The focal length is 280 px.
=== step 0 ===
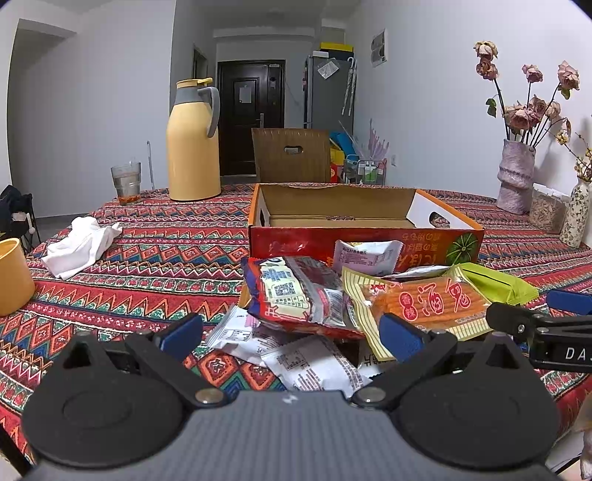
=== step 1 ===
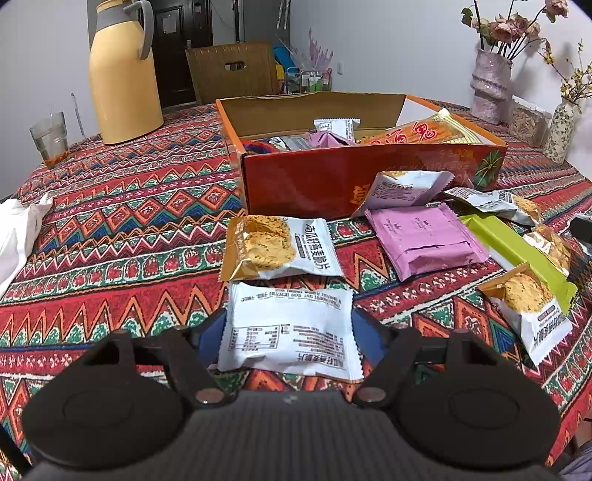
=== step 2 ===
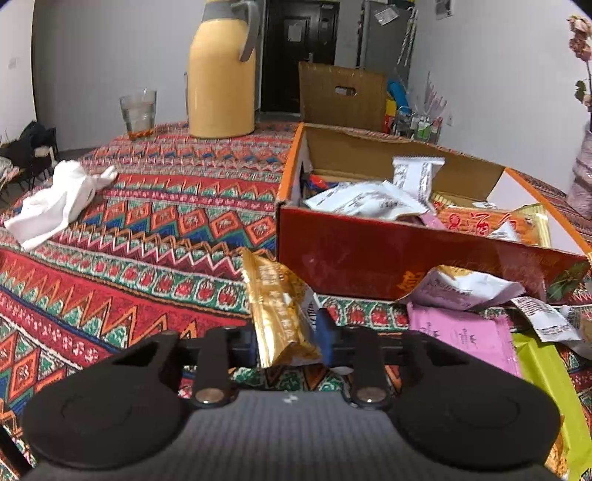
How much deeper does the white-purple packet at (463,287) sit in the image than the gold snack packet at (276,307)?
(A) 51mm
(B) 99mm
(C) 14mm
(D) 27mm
D

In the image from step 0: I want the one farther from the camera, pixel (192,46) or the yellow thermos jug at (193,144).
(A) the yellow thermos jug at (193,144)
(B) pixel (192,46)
B

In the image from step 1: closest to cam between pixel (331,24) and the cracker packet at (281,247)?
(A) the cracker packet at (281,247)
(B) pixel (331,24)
A

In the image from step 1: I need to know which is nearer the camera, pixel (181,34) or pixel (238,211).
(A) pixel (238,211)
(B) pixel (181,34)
A

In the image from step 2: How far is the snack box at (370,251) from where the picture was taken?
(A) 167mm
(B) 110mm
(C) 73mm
A

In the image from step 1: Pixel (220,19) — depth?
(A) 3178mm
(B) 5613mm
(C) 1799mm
A

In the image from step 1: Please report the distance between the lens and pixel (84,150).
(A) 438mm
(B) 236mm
A

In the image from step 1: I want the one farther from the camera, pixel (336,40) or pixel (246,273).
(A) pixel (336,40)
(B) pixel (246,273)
A

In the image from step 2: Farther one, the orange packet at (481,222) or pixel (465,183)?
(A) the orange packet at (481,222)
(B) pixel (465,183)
B

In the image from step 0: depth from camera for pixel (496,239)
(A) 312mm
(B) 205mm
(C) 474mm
C

